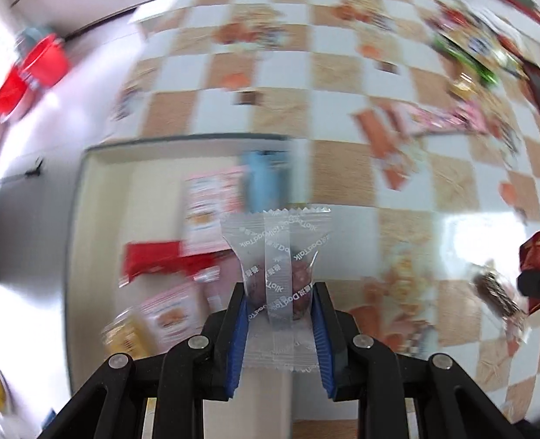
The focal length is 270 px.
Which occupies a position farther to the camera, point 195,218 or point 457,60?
point 457,60

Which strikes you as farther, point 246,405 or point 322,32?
point 322,32

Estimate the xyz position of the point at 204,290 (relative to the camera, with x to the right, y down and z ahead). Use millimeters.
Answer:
(-52, 56, 204)

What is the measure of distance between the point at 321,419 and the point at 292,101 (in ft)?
1.017

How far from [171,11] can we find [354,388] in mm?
507

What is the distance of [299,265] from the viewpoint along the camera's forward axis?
0.353 feet

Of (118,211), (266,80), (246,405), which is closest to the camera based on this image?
(246,405)

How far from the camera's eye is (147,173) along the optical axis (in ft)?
0.806

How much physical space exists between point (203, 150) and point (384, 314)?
0.716 feet

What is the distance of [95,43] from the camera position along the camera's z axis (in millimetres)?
1161

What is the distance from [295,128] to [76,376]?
0.332 m

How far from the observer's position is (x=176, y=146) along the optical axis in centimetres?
22.9

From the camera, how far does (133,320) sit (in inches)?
7.95

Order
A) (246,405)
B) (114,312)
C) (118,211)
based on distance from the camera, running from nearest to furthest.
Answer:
1. (246,405)
2. (114,312)
3. (118,211)

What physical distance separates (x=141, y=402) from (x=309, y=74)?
0.314m

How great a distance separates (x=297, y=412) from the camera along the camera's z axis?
0.189 metres

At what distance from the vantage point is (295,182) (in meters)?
0.240

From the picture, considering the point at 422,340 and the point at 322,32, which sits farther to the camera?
the point at 322,32

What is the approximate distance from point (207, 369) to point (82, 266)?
225mm

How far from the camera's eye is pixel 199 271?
0.662ft

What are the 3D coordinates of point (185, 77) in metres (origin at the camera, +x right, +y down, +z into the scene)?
(-0.104, -0.171, 0.281)

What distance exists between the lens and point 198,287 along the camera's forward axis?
205 mm

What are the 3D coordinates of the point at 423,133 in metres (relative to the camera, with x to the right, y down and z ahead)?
(0.164, -0.094, 0.245)
